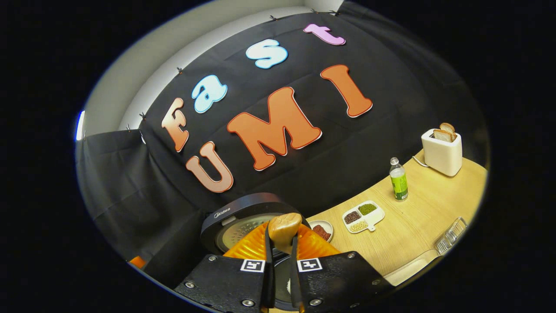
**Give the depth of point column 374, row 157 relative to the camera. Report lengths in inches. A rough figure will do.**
23 in

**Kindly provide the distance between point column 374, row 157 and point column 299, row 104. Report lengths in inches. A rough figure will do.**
19 in

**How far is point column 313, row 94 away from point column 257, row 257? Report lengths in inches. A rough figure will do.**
26 in

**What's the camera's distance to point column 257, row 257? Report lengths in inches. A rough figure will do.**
3 in

